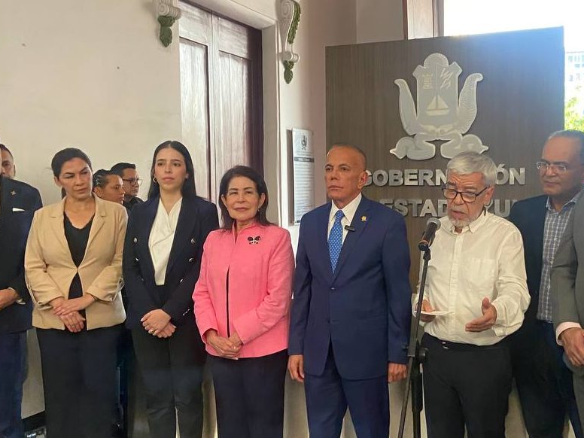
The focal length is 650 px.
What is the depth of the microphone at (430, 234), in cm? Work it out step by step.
Opposite edges: (436, 218), (421, 251)
Real size across the line of sight: about 10.8 cm
Size in the image = sqrt((436 - 421)^2 + (251 - 218)^2) = 36 px
Distance = focal length * real size / size in the image = 650 * 10.8 / 36 = 195.0 cm
